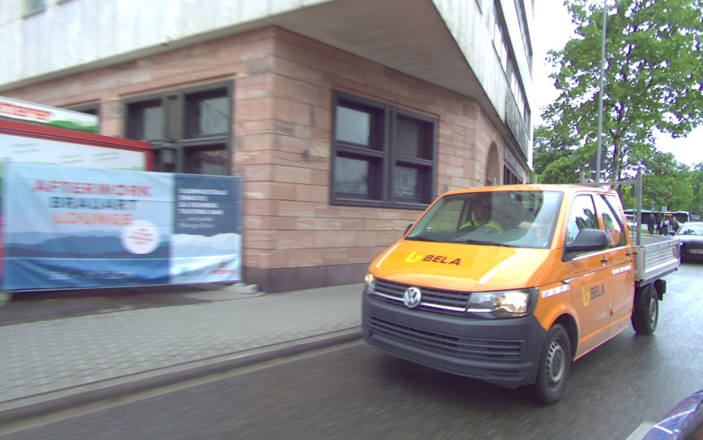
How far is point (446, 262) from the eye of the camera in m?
3.85

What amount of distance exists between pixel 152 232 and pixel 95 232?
81cm

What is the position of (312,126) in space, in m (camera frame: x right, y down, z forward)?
(-0.74, -1.67, 7.78)

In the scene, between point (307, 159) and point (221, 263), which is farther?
point (307, 159)

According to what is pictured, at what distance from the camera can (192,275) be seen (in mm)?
6911

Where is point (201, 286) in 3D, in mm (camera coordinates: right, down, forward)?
(-2747, 1166, 7495)

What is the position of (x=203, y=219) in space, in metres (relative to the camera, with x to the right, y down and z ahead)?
(-2.53, -0.01, 7.03)

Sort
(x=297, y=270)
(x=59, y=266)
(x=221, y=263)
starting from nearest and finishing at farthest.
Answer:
1. (x=59, y=266)
2. (x=221, y=263)
3. (x=297, y=270)

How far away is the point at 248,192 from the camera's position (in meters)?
7.43

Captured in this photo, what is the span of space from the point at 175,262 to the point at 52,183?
2.11m

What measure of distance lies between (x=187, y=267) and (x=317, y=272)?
235 centimetres

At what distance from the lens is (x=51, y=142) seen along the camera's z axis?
639 cm

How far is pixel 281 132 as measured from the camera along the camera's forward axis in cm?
735

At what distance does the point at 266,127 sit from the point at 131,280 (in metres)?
3.28

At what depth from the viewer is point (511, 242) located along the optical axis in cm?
385

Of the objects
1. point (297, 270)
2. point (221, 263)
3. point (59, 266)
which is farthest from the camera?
point (297, 270)

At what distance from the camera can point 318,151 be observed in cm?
790

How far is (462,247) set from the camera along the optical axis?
405cm

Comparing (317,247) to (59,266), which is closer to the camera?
(59,266)

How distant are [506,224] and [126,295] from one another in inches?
230

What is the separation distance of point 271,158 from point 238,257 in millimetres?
1791

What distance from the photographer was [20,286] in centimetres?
581

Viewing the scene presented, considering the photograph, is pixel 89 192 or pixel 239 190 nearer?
pixel 89 192
